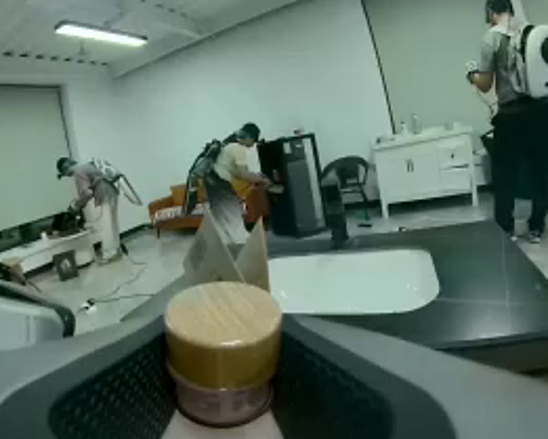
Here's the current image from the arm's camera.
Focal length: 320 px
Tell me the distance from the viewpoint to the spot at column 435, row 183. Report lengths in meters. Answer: Roughly 3.030 meters.
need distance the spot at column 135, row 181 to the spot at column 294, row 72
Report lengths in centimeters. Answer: Looks like 306.7 centimeters.
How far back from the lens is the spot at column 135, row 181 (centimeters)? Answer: 484.1 centimeters, roughly.
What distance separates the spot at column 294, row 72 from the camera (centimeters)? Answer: The camera is 362.0 centimeters from the spot at column 294, row 72.
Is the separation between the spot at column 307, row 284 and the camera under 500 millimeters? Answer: No
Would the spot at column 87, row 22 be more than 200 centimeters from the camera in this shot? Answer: Yes
